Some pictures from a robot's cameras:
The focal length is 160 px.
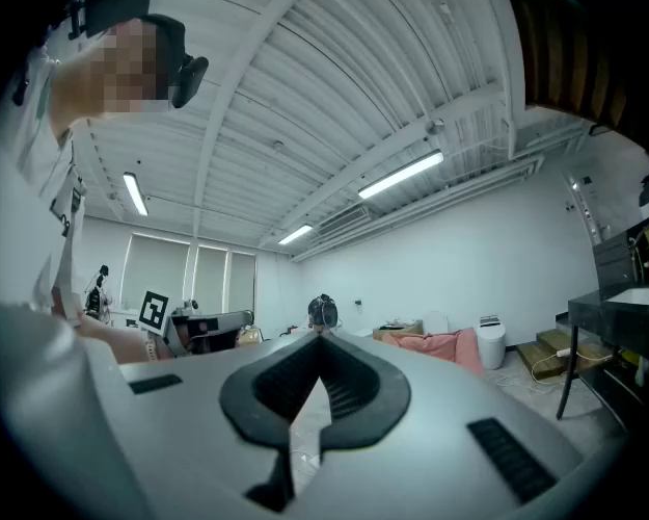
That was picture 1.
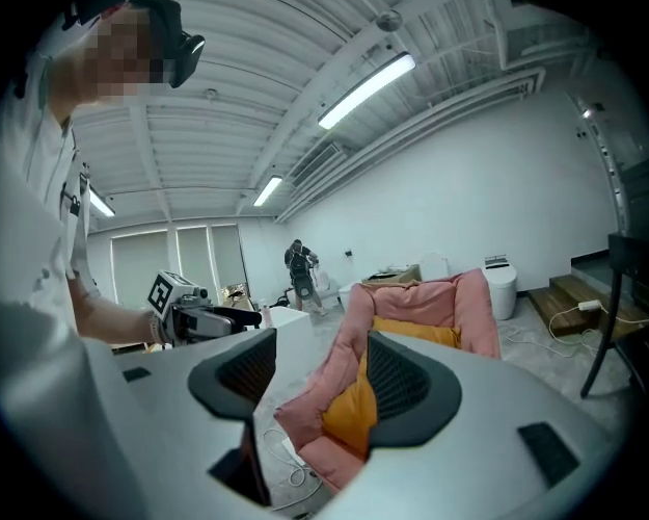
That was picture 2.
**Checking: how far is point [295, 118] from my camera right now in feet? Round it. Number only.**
5

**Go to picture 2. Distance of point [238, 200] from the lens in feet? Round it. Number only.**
11

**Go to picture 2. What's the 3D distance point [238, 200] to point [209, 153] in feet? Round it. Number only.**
6

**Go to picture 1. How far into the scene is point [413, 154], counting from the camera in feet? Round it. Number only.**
6

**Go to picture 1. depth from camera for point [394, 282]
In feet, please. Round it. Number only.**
10

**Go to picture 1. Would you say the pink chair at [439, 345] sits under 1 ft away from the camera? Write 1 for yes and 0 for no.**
0

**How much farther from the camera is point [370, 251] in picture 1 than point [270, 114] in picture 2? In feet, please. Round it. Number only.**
7

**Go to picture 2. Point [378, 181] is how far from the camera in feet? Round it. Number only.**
8

